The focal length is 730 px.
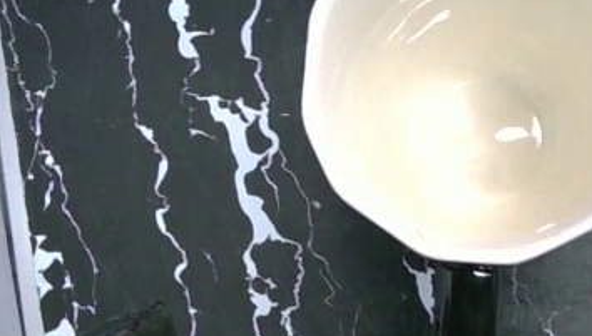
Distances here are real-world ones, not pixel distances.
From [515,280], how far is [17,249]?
20.5 cm

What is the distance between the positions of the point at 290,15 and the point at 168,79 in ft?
0.184

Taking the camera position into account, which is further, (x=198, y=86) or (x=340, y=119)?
(x=198, y=86)

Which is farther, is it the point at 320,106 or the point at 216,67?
the point at 216,67

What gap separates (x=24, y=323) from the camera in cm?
31.3

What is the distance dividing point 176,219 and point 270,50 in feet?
0.254

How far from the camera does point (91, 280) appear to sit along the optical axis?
30.7 cm

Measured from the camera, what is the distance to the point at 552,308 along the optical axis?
25.7 cm

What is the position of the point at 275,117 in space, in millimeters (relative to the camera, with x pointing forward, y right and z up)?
(294, -7, 19)

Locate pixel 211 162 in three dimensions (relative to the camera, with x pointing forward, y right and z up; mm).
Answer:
(299, -33, 1)

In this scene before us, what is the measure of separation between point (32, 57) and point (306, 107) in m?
0.198

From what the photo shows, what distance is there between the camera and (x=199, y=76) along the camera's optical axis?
304mm

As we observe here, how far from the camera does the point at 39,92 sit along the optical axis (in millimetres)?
322

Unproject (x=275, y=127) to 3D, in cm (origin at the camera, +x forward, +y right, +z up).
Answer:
(29.4, -0.7, 1.5)

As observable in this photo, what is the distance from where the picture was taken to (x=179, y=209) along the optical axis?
0.300m

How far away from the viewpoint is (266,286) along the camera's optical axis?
0.943ft

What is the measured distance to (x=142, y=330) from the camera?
0.134 meters

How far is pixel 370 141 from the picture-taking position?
192 mm

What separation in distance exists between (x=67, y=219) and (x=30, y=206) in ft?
0.058

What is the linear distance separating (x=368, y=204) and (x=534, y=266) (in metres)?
0.129
